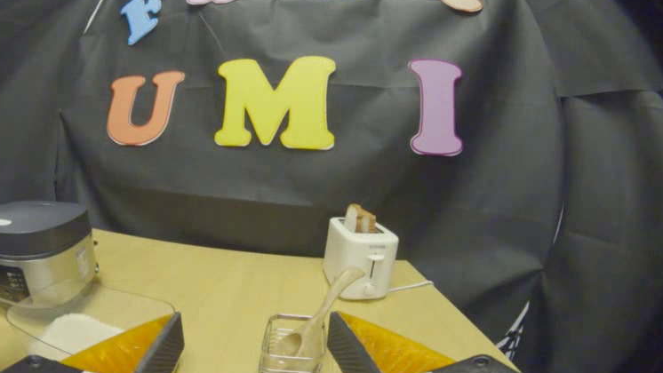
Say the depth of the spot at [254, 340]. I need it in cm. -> 39.6 cm
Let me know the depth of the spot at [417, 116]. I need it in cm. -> 77.8 cm
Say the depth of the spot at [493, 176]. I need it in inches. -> 31.0 in
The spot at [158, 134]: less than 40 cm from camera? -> no
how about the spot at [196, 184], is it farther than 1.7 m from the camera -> no
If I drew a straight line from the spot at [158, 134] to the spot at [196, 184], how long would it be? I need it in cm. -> 24.5 cm
